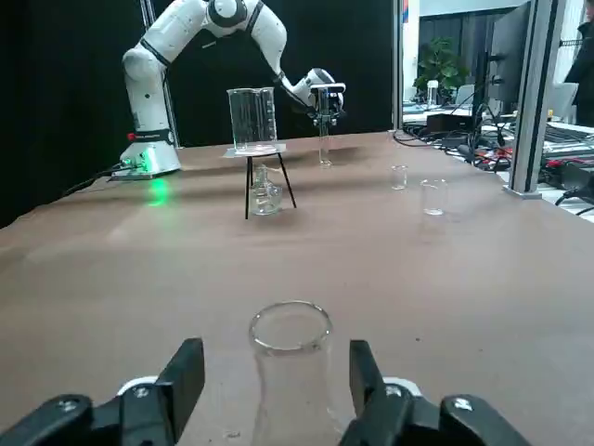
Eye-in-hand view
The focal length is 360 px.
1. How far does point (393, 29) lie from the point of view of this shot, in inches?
65.2 inches
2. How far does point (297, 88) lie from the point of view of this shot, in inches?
46.8 inches
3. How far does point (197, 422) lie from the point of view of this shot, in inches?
11.2 inches
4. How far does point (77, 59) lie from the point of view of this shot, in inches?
44.9 inches
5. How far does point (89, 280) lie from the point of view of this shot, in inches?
20.8 inches
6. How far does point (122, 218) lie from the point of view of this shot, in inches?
31.6 inches
